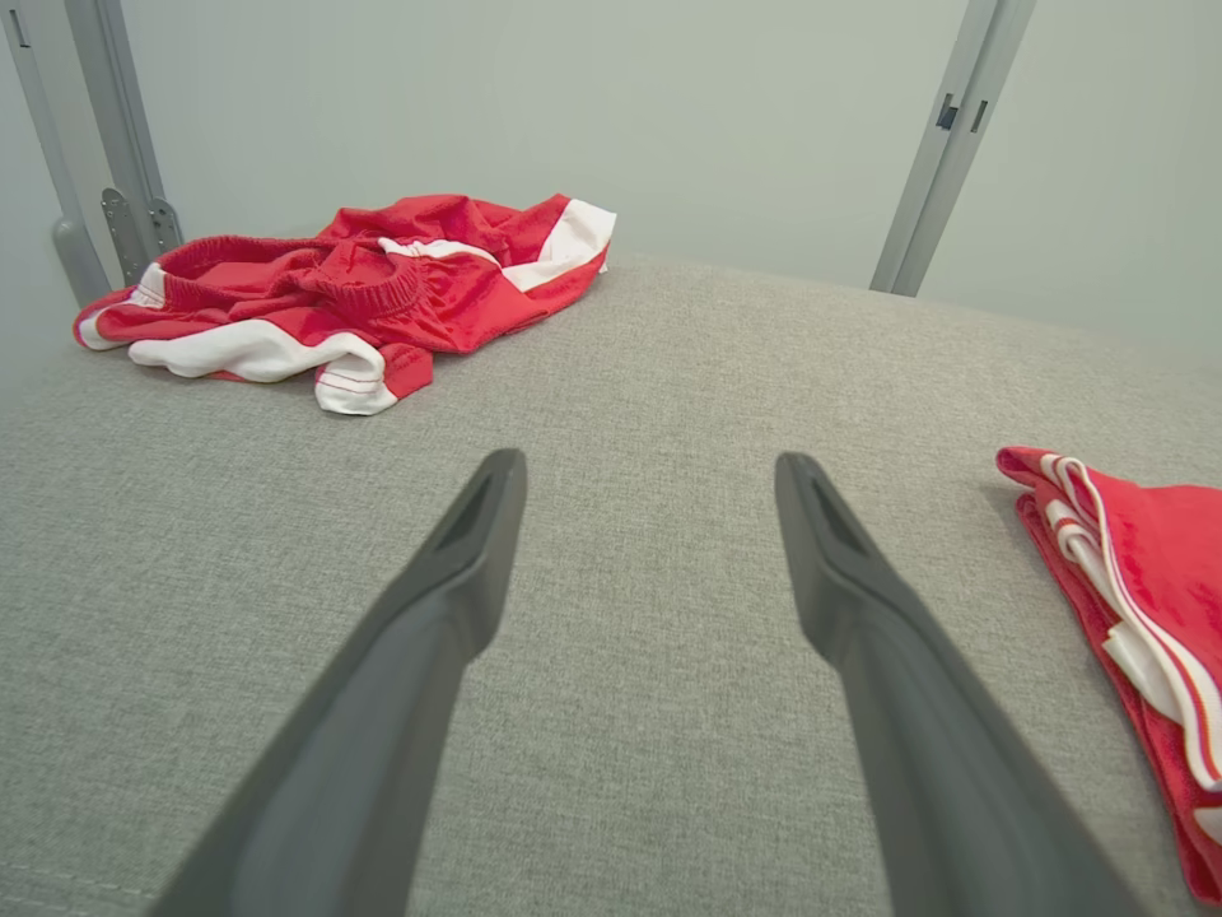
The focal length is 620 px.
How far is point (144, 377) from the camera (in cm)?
29.6
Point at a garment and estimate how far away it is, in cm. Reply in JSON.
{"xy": [435, 271], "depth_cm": 34.5}
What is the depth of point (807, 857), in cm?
17.6
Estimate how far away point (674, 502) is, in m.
0.262
